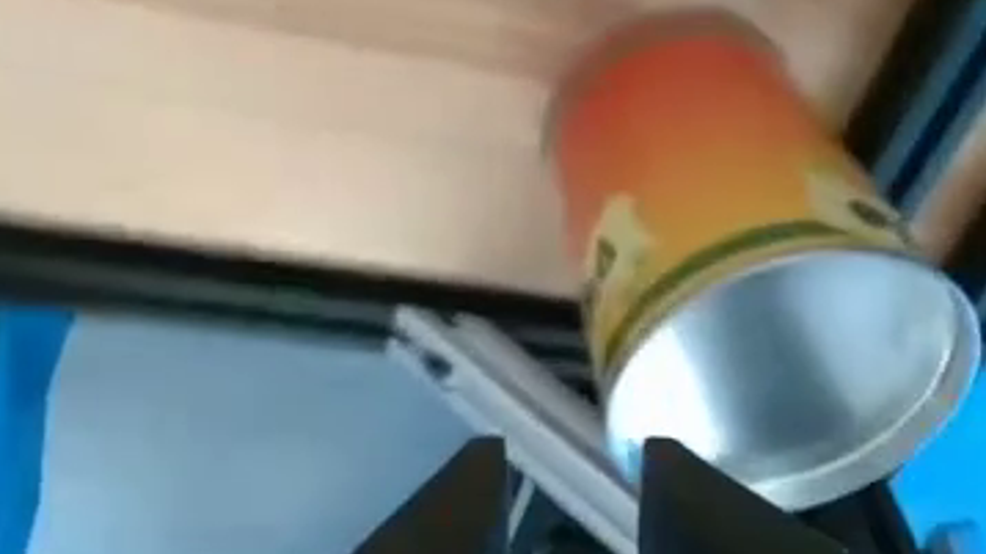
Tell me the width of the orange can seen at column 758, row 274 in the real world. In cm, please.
6.8 cm
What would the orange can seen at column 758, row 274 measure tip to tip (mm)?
118 mm
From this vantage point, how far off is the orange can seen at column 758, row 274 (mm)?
157 mm
